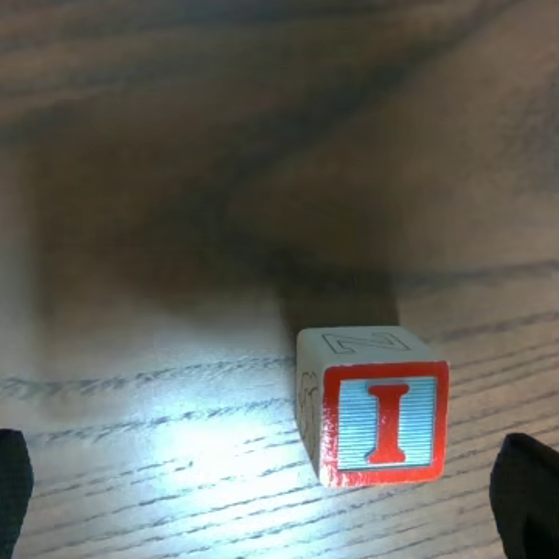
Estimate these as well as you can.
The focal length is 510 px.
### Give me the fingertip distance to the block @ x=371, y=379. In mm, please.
~32 millimetres

